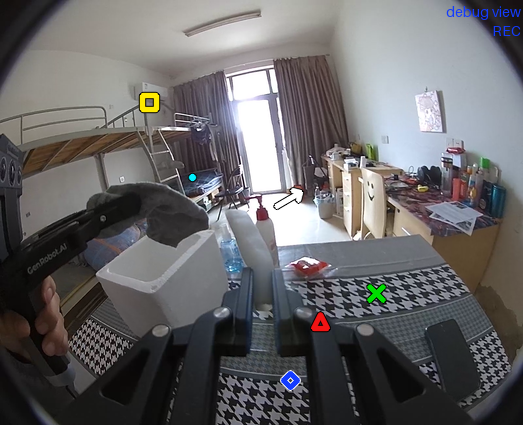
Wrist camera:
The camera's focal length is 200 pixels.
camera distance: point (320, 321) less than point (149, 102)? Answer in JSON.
{"estimate": true}
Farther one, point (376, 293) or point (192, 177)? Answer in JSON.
{"estimate": "point (192, 177)"}
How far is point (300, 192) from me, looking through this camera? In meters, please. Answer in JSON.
{"estimate_m": 3.42}
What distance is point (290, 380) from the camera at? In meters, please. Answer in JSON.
{"estimate_m": 0.22}
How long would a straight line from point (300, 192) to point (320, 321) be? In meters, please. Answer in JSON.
{"estimate_m": 3.46}
